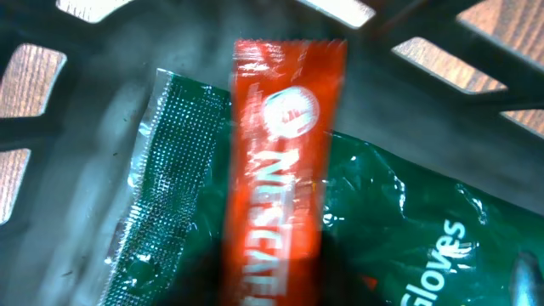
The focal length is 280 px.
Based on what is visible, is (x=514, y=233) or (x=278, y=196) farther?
(x=514, y=233)

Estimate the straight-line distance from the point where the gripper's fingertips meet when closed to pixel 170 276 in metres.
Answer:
0.041

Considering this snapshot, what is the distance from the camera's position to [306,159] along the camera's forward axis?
72mm

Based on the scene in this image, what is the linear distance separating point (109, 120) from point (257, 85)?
0.174 feet

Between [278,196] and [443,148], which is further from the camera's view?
[443,148]

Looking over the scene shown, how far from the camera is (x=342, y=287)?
0.063 m

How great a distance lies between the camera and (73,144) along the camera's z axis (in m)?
0.086

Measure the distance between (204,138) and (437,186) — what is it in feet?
0.271

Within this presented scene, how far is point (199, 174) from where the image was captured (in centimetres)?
9.6

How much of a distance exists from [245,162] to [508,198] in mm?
99

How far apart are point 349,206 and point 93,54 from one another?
8.7cm

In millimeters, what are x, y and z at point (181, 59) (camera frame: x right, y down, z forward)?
(-29, -30, 87)

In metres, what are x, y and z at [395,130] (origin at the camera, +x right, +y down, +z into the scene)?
(0.041, -0.008, 0.093)

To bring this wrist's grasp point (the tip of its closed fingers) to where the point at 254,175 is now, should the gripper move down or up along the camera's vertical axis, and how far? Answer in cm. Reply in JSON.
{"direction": "up", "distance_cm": 2.8}

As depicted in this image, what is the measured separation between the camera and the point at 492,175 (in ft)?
0.318

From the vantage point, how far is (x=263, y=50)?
0.073 metres

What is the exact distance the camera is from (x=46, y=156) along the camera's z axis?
0.264ft

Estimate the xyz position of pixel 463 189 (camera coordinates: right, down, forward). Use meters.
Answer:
(0.068, 0.013, 0.097)

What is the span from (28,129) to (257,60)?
0.063m

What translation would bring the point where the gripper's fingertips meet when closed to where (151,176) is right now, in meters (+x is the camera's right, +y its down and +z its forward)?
(-0.042, -0.026, 0.001)

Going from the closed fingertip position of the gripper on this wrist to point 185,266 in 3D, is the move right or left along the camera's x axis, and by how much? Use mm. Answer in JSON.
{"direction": "left", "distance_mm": 32}

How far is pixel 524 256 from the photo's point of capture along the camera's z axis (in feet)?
0.305

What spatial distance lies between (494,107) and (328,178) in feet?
0.158

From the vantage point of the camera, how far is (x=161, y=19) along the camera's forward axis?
77 mm
